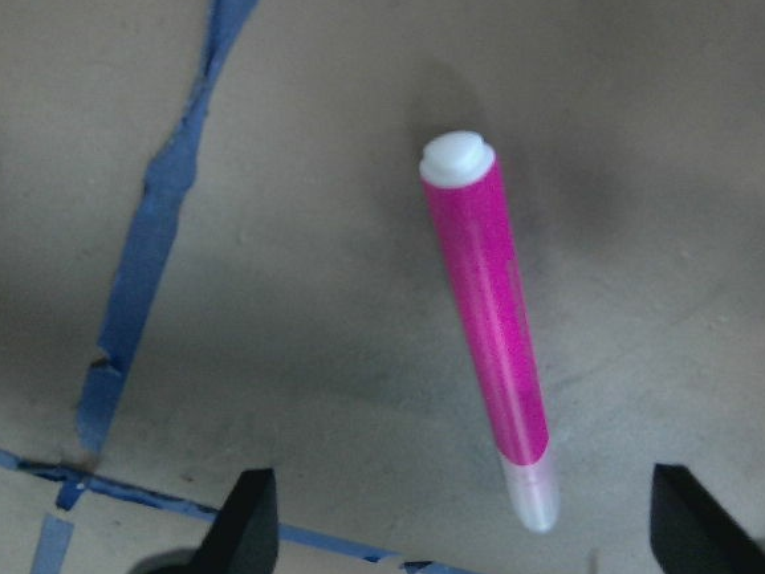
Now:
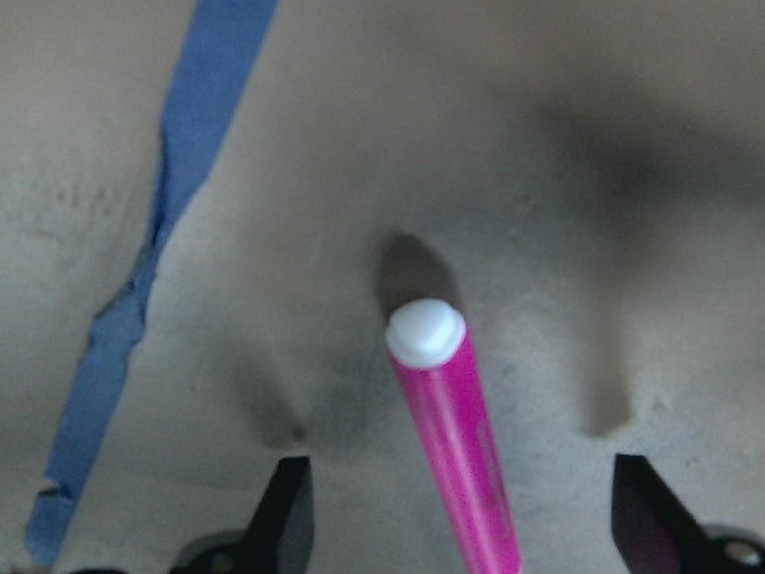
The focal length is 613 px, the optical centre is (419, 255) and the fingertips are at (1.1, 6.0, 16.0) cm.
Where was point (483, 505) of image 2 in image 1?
[510, 353]
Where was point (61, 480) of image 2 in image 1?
[112, 349]
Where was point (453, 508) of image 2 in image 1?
[482, 357]
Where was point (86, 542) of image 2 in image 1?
[133, 423]
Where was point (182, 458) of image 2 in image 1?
[225, 323]
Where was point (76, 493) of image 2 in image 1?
[125, 365]
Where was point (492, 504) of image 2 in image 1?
[520, 357]
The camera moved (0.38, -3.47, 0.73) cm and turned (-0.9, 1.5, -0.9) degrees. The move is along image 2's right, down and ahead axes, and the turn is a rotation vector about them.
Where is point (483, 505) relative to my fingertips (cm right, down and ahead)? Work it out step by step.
Same point in image 1: (510, 353)
Lens distortion: small
Corrected for the turn = (510, 353) rotated by (0.9, -1.5, 0.9) degrees = (492, 344)
Disparity in y = 344 - 505 = -161 px
Pixels from centre = 344 - 255 = 89 px
Depth = (focal length * move down - pixels from centre * move ahead) / disparity = (613 * (-3.47) - 89 * 0.73) / (-161) = (-2127.11 - 64.97) / (-161) = -2192.08 / (-161) = 13.6 cm
Right of the camera = (x - centre x) * depth / focal length = (483 - 419) * 13.6 / 613 = 1.4 cm
Down from the camera = (y - centre y) * depth / focal length = (505 - 255) * 13.6 / 613 = 5.5 cm
From the fingertips = (right, down, depth) - fingertips = (1.4, 5.5, 13.6) - (1.1, 6.0, 16.0) = (0.3, -0.5, -2.4) cm
Between the fingers? yes
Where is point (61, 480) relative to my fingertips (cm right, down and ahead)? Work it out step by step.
Same point in image 1: (112, 349)
Lens distortion: small
Corrected for the turn = (112, 349) rotated by (0.9, -1.5, 0.9) degrees = (91, 335)
Disparity in y = 335 - 480 = -145 px
Pixels from centre = 335 - 255 = 80 px
Depth = (focal length * move down - pixels from centre * move ahead) / disparity = (613 * (-3.47) - 80 * 0.73) / (-145) = (-2127.11 - 58.4) / (-145) = -2185.51 / (-145) = 15.1 cm
Right of the camera = (x - centre x) * depth / focal length = (61 - 419) * 15.1 / 613 = -8.8 cm
Down from the camera = (y - centre y) * depth / focal length = (480 - 255) * 15.1 / 613 = 5.5 cm
From the fingertips = (right, down, depth) - fingertips = (-8.8, 5.5, 15.1) - (1.1, 6.0, 16.0) = (-9.9, -0.5, -0.9) cm
Between the fingers? no
